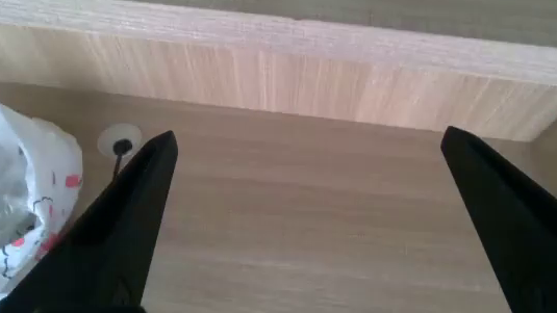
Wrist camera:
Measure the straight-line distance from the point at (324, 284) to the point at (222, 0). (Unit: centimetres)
30.3 cm
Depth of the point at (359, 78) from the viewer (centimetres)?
43.7 cm
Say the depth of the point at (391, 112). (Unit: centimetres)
47.4 cm
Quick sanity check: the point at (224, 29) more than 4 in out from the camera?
Yes
